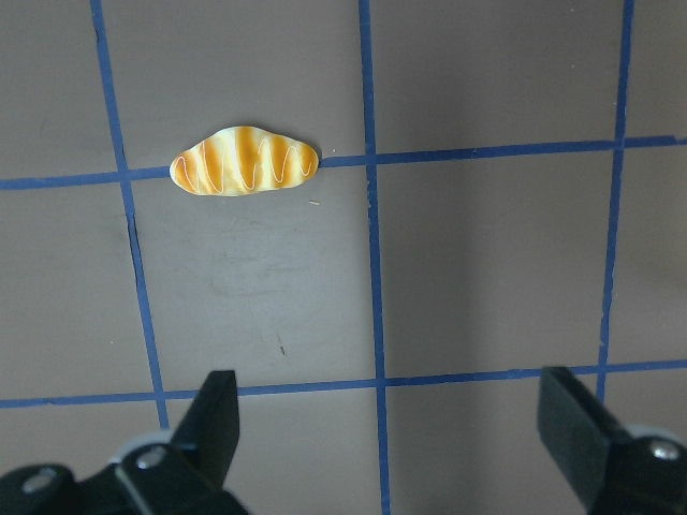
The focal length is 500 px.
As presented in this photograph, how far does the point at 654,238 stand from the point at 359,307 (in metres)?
0.305

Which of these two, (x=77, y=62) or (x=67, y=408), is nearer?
(x=77, y=62)

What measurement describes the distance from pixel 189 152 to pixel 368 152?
16.4 cm

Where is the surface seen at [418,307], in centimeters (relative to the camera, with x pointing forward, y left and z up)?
(51.9, -6.8, -5.3)

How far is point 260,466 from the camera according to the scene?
1.852 feet

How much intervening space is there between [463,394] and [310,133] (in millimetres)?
318

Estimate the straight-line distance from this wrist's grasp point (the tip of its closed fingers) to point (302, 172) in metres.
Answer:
0.325

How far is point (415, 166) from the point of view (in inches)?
19.02

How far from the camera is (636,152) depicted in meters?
0.482

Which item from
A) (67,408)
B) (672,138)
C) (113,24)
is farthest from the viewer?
(67,408)

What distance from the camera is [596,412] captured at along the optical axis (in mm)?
116

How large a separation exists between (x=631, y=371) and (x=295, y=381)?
36.2 centimetres

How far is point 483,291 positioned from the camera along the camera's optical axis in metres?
0.516

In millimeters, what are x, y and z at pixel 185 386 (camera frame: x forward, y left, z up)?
(539, 179, -141)

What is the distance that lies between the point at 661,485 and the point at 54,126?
532 millimetres

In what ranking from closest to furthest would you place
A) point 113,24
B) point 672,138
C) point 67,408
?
point 113,24 < point 672,138 < point 67,408

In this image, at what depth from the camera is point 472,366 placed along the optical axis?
0.537m

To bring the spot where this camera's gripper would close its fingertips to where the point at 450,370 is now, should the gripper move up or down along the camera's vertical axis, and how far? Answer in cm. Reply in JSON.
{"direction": "down", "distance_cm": 8.4}

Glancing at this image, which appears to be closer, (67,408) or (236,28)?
(236,28)

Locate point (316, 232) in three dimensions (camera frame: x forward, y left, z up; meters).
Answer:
(0.498, 0.036, 0.023)

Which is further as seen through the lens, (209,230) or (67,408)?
(67,408)

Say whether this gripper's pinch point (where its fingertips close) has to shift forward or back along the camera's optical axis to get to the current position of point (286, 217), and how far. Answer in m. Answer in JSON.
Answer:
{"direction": "forward", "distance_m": 0.335}

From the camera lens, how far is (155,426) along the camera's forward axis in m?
0.551

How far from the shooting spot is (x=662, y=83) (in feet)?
1.527

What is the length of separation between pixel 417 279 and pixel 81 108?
0.359 meters

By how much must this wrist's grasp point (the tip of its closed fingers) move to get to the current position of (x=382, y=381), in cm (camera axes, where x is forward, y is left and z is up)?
(38.1, -2.1, -9.6)

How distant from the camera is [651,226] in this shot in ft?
1.640
